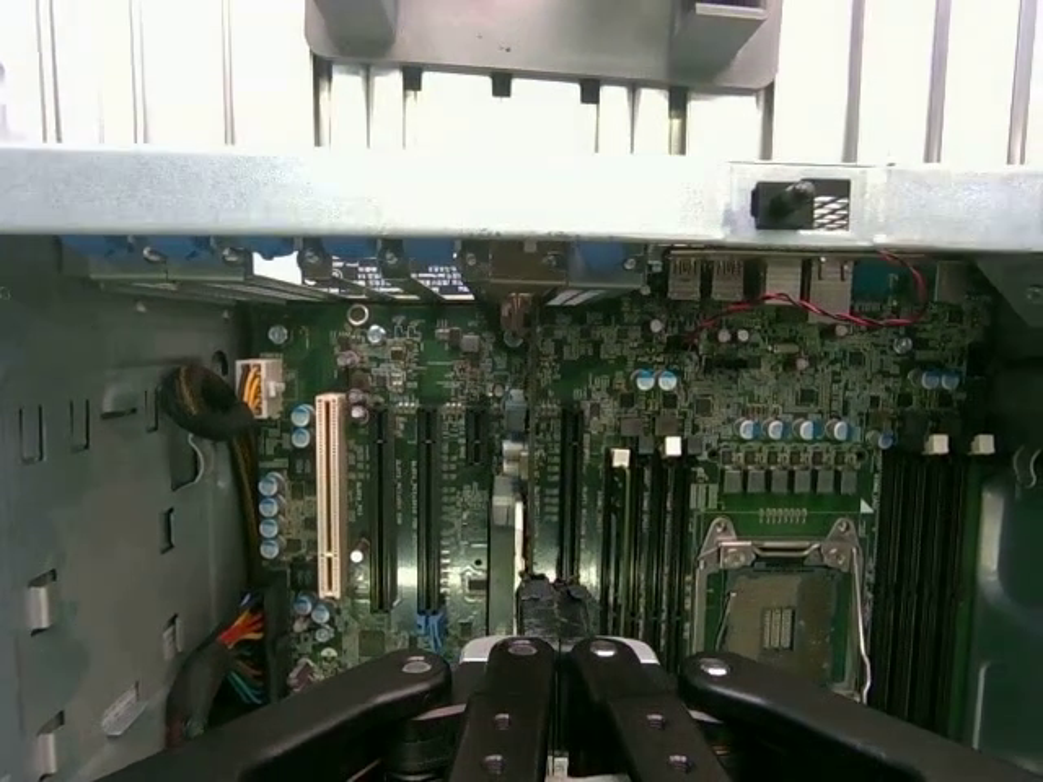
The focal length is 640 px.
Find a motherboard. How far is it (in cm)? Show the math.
Location: (668, 448)
Edge pixels: (261, 473), (881, 479)
Size in pixels = √((881 − 261)² + (479 − 473)²) = 620 px
Physical size ≈ 27.4 cm
Distance from the camera = focal length × physical size ÷ size in pixels = 640 × 27.4 ÷ 620 = 28.3 cm
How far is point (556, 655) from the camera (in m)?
0.114
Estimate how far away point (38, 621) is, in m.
0.158
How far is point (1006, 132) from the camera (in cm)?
29.3
